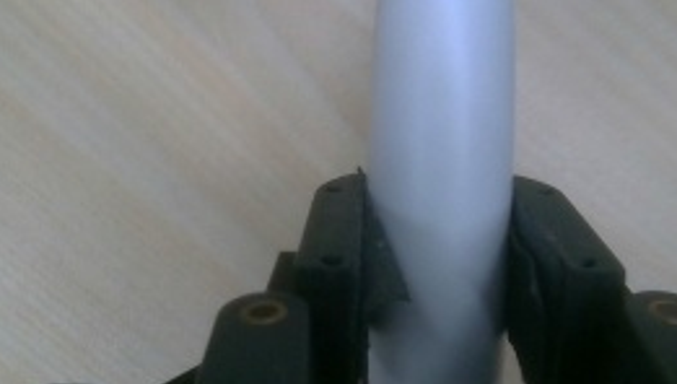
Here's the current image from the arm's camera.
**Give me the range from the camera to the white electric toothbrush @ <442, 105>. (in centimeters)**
8.4

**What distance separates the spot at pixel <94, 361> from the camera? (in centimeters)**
15.7

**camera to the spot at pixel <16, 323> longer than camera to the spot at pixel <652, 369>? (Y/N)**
Y.

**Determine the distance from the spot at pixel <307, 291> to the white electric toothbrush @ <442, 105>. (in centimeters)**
3.4

